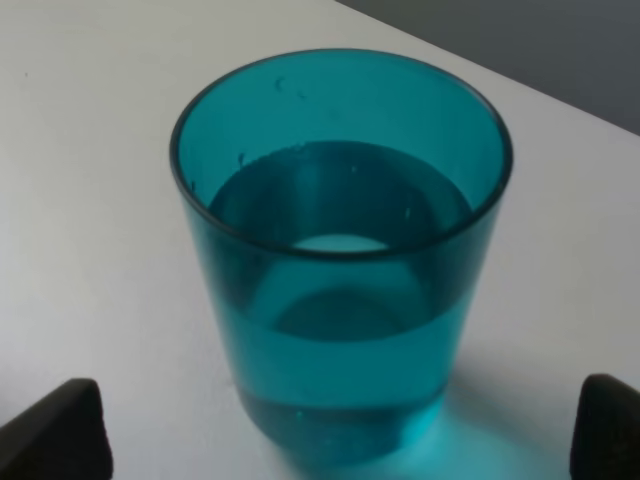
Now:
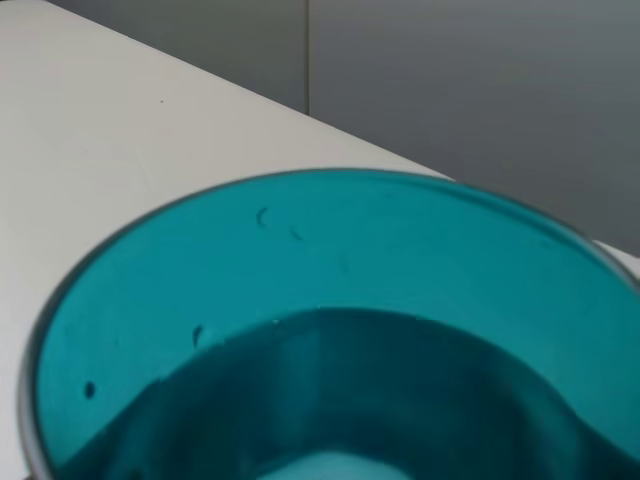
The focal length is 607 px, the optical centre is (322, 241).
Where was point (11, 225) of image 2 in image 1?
[74, 89]
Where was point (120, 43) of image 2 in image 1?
out of view
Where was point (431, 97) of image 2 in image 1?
out of view
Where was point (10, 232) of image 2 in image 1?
[74, 95]
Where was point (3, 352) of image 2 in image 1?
[88, 182]
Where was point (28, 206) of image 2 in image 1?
[84, 73]
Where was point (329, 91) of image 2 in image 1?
out of view
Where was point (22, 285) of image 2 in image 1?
[93, 135]
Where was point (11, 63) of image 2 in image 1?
out of view
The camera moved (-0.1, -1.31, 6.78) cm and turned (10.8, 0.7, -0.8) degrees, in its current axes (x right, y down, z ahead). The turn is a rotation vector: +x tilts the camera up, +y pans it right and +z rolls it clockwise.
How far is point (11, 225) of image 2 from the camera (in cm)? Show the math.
Match in image 1: (74, 89)
Lens distortion: small
With the camera's turn undone = (74, 89) rotated by (-10.8, -0.7, 0.8) degrees = (74, 203)
Disparity in x = 74 − 11 = 63 px
Pixels from centre = 74 − 322 = -248 px
Depth = (focal length × move right − pixels from centre × move ahead) / disparity = (607 × (-0.1) − (-248) × 6.78) / 63 = (-60.7 − (-1681.44)) / 63 = 1620.74 / 63 = 25.7 cm
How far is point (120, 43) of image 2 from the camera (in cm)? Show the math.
Match in image 1: out of view, so can't triangulate
Estimated depth ≈ 41.1 cm
